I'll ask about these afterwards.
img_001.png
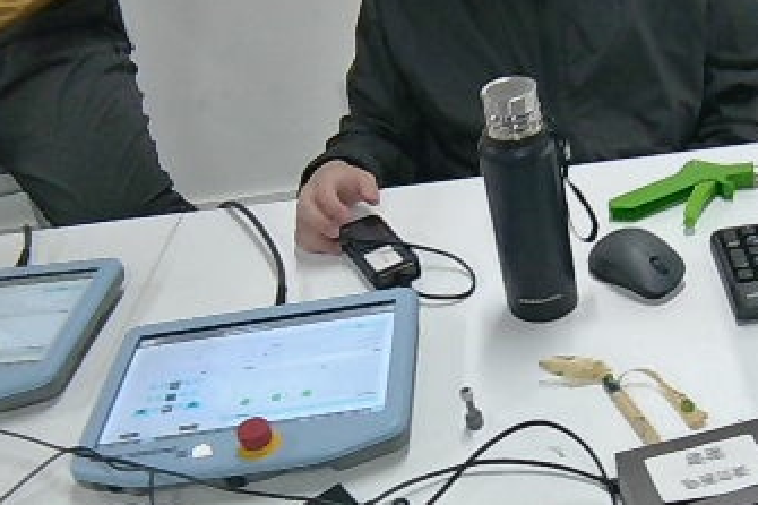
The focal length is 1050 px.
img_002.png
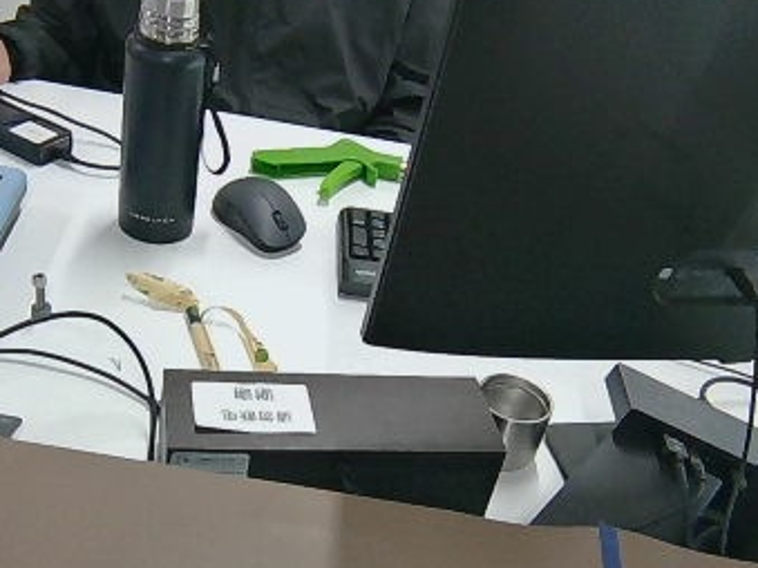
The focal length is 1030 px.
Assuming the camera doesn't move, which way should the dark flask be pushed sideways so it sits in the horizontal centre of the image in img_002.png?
right

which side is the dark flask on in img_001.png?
right

